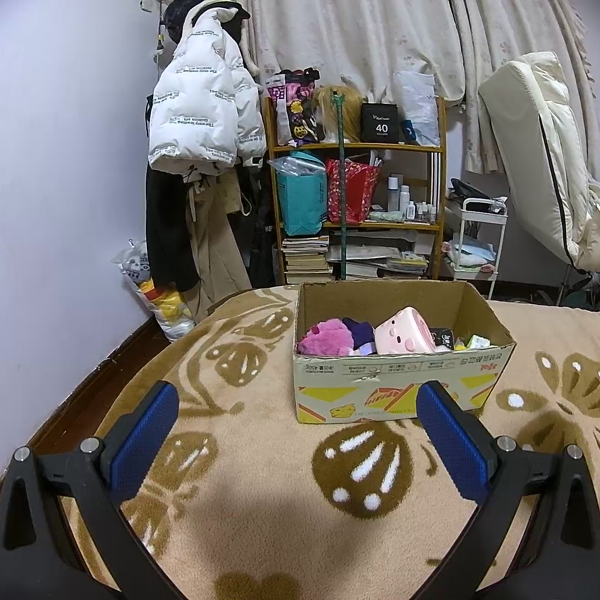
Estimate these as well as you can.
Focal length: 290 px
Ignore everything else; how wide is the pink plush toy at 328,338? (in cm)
Around 4.7 centimetres, I'd say.
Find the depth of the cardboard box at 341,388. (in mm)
It's about 274 millimetres away.
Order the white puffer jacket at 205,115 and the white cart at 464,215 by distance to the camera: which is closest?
The nearer one is the white puffer jacket.
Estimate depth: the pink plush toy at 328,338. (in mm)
Maybe 268 millimetres.
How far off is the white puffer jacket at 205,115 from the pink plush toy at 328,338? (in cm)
~77.2 centimetres
